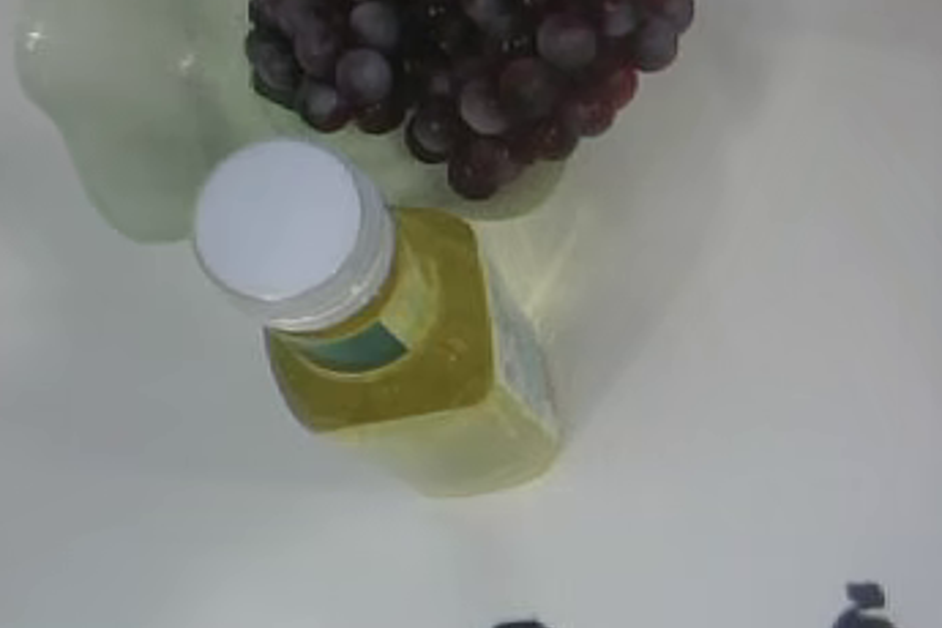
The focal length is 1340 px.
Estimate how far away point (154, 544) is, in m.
0.486
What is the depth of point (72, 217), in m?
0.523
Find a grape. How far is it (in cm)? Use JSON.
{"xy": [563, 36], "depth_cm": 41.2}
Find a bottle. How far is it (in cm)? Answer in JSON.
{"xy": [405, 356], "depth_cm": 34.4}
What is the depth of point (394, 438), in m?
0.374
